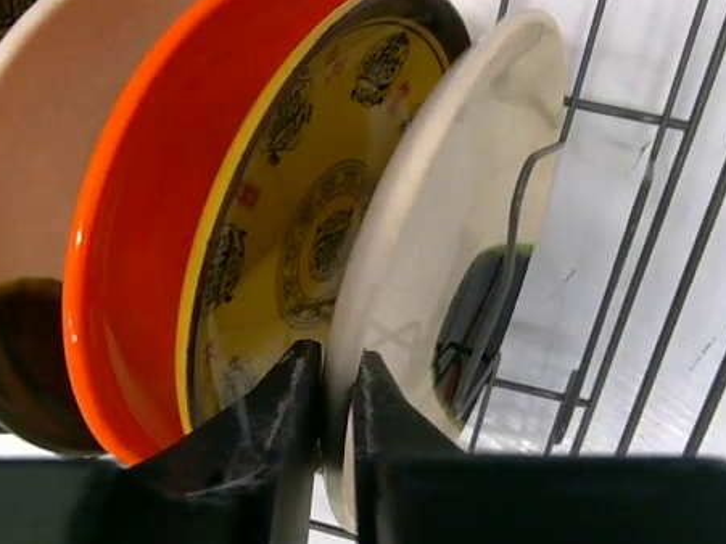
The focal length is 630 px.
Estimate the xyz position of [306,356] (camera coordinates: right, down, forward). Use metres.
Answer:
(-0.012, 0.018, 0.135)

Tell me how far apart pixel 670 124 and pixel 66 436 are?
225 mm

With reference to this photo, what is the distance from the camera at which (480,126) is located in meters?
0.170

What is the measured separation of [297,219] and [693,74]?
0.160 m

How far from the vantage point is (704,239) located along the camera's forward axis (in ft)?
0.800

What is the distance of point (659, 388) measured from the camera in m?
0.264

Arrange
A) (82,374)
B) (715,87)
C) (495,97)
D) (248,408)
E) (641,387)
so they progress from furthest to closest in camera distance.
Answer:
(641,387) → (715,87) → (495,97) → (82,374) → (248,408)

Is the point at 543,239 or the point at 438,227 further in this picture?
the point at 543,239

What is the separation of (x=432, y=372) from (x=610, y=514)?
16.8cm

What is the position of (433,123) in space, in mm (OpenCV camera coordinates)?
(14, -30, 128)

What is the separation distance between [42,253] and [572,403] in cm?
21.7

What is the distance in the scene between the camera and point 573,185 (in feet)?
0.807

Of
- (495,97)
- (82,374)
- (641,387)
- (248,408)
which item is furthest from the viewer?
(641,387)

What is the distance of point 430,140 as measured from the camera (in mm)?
127

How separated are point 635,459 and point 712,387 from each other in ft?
0.862

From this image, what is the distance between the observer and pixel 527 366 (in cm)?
27.1

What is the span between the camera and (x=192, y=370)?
0.438ft

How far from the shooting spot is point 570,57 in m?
0.233

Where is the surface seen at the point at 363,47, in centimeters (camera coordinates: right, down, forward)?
(0.0, -5.7, 16.2)

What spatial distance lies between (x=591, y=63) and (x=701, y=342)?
4.73 inches

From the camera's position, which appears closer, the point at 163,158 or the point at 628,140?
the point at 163,158

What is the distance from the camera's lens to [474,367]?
0.228 metres
